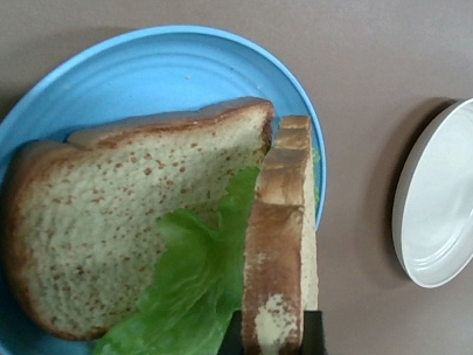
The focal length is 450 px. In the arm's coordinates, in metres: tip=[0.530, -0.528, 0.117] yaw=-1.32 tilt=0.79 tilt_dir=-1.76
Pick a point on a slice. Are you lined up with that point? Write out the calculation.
Slice: at (84, 199)
Going straight down, the gripper lands at: (154, 235)
Offset right in the image: about -0.028 m
Offset up in the image: about 0.030 m
Image right, in the arm's axes = (cos(yaw), sin(yaw)) = (cos(-1.32), sin(-1.32)) = (0.248, -0.969)
Image up, in the arm's axes = (-sin(yaw), cos(yaw)) = (0.969, 0.248)
Move = offset right * image right + offset up * image up = -0.028 * (0.248, -0.969) + 0.030 * (0.969, 0.248) = (0.022, 0.035) m
Target = tip + move = (0.530, -0.528) + (0.022, 0.035) = (0.552, -0.493) m
Distance to move = sqrt(0.022^2 + 0.035^2) = 0.041 m
Lined up (within 0.02 m)? 0.041 >= 0.02, so no
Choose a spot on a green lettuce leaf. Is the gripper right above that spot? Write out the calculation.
Green lettuce leaf: at (188, 304)
Going straight down, the gripper lands at: (154, 235)
Offset right in the image: about 0.000 m
Offset up in the image: about -0.027 m
Image right, in the arm's axes = (cos(yaw), sin(yaw)) = (cos(-1.32), sin(-1.32)) = (0.248, -0.969)
Image up, in the arm's axes = (-sin(yaw), cos(yaw)) = (0.969, 0.248)
Move = offset right * image right + offset up * image up = 0.000 * (0.248, -0.969) + (-0.027) * (0.969, 0.248) = (-0.026, -0.007) m
Target = tip + move = (0.530, -0.528) + (-0.026, -0.007) = (0.504, -0.535) m
Distance to move = sqrt((-0.026)^2 + (-0.007)^2) = 0.027 m
Lined up (within 0.02 m)? 0.027 >= 0.02, so no
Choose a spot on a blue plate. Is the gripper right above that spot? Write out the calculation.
Blue plate: at (159, 68)
Going straight down, the gripper lands at: (154, 235)
Offset right in the image: about 0.024 m
Offset up in the image: about 0.079 m
Image right, in the arm's axes = (cos(yaw), sin(yaw)) = (cos(-1.32), sin(-1.32)) = (0.248, -0.969)
Image up, in the arm's axes = (-sin(yaw), cos(yaw)) = (0.969, 0.248)
Move = offset right * image right + offset up * image up = 0.024 * (0.248, -0.969) + 0.079 * (0.969, 0.248) = (0.083, -0.004) m
Target = tip + move = (0.530, -0.528) + (0.083, -0.004) = (0.613, -0.532) m
Distance to move = sqrt(0.083^2 + (-0.004)^2) = 0.083 m
Lined up (within 0.02 m)? 0.083 >= 0.02, so no
